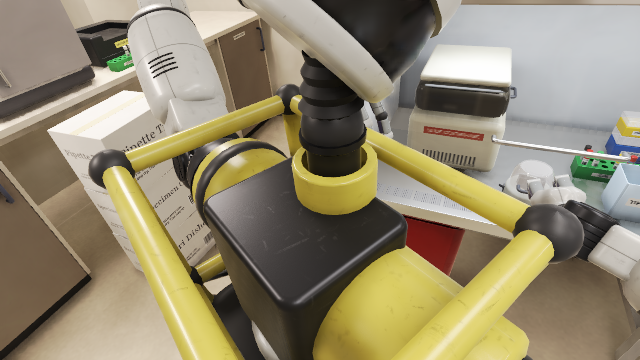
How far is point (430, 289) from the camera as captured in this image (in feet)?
1.069

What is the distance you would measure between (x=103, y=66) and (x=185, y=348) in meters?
2.133

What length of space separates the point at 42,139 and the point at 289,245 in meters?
2.492

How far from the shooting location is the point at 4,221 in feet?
4.825

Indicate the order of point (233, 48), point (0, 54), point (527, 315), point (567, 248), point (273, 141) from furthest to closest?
1. point (273, 141)
2. point (233, 48)
3. point (527, 315)
4. point (0, 54)
5. point (567, 248)

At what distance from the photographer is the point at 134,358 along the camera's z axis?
1587 millimetres

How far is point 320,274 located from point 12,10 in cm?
180.7

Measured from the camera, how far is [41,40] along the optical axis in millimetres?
1469

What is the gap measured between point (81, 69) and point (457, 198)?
195.7 cm

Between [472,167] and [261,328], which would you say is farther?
[472,167]

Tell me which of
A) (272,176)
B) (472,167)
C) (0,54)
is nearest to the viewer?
(272,176)

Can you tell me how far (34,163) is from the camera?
210.3 cm

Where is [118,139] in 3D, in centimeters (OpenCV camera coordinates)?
(-83.9, -16.9, 138.6)

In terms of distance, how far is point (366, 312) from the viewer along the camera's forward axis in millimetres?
319

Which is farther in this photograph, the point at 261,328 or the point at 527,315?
the point at 527,315

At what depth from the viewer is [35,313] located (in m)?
1.663

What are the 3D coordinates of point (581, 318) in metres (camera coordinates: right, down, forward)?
(1.236, 0.654, 1.573)

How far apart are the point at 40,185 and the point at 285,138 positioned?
5.936 feet

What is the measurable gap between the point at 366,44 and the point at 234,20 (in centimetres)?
273.1

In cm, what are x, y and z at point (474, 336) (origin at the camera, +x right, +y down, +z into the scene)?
(10.8, 10.9, 23.3)

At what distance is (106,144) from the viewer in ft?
4.397

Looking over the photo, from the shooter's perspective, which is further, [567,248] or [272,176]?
[272,176]

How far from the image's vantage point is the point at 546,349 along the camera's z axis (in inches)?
58.16
